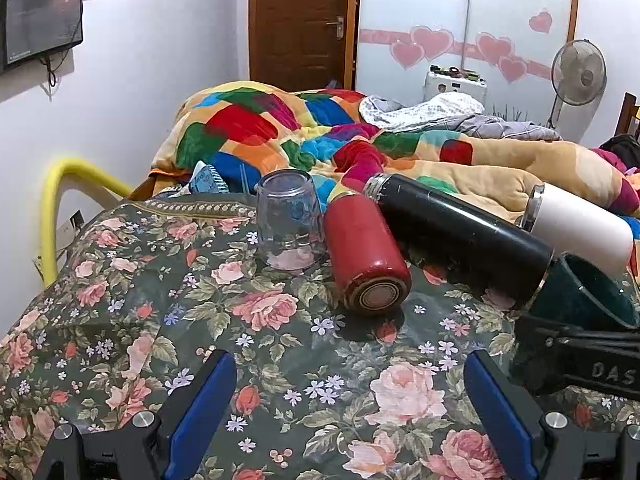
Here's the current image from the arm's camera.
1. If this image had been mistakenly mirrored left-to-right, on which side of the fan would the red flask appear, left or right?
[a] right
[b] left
[a]
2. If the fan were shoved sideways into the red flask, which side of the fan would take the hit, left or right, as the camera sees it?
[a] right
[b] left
[b]
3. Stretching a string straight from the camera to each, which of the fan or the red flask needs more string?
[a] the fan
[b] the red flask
[a]
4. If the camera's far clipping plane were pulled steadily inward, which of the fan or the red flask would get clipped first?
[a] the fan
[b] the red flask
[a]
